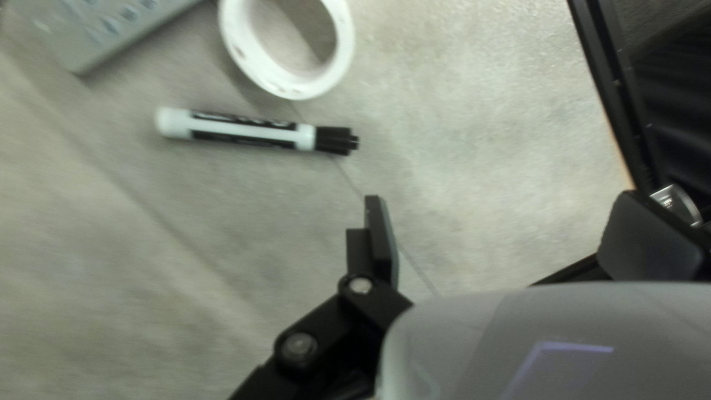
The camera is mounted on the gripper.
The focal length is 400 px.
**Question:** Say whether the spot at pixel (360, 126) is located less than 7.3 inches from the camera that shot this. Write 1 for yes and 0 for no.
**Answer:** 0

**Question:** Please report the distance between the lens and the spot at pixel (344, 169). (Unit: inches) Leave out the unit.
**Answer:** 10.0

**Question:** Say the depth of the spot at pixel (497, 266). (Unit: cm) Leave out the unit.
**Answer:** 29.6

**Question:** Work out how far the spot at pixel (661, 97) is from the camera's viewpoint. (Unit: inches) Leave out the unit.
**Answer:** 14.7

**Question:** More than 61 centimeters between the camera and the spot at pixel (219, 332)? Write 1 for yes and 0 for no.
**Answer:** 0

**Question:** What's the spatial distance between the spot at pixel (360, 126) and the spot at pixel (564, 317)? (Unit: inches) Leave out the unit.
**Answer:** 7.2

